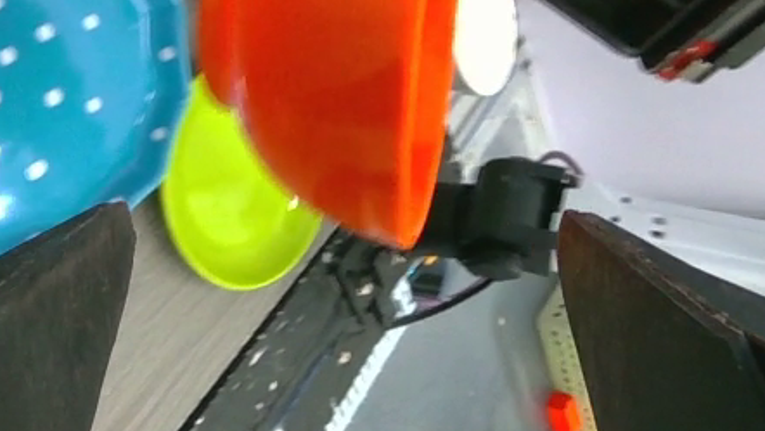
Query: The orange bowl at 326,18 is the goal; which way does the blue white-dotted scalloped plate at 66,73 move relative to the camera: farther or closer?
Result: Closer
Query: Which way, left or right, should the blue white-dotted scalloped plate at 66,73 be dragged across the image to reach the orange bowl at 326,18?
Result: Right
